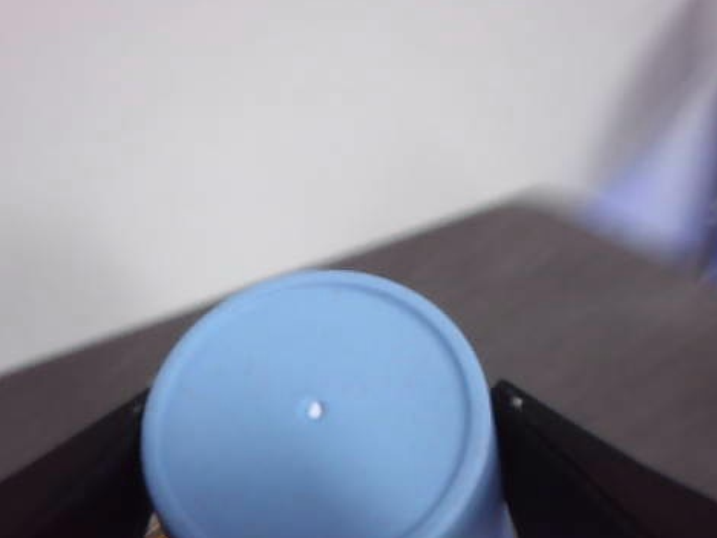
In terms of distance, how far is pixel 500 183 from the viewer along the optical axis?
44.16 inches

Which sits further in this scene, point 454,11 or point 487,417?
point 454,11

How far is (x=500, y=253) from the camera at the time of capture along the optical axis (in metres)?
1.035

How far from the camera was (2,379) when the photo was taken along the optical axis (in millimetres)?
785

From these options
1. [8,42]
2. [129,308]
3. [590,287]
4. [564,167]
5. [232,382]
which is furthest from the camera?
[564,167]

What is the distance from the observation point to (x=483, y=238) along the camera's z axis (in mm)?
1069

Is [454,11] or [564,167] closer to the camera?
[454,11]

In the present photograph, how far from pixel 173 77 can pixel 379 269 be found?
0.398 meters

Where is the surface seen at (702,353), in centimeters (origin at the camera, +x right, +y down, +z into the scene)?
(40.8, 10.0, 85.0)

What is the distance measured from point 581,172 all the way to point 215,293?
67.9cm

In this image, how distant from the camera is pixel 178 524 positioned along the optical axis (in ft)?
0.309

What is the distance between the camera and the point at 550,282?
0.970 m

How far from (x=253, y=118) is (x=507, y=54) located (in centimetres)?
39.6

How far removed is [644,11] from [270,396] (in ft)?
3.857

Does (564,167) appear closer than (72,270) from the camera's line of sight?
No

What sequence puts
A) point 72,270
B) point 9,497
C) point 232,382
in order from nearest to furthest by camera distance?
point 9,497 → point 232,382 → point 72,270

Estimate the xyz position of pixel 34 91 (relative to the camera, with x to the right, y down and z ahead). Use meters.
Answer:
(-0.315, -0.173, 0.666)

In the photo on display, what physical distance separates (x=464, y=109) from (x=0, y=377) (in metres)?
0.697

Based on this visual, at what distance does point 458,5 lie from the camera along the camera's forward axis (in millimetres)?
900

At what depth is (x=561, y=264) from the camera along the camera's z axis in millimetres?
1010

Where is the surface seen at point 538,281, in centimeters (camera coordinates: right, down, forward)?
(24.8, 1.7, 97.3)

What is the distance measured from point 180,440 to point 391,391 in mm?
32

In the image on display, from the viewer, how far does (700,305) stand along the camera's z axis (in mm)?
930
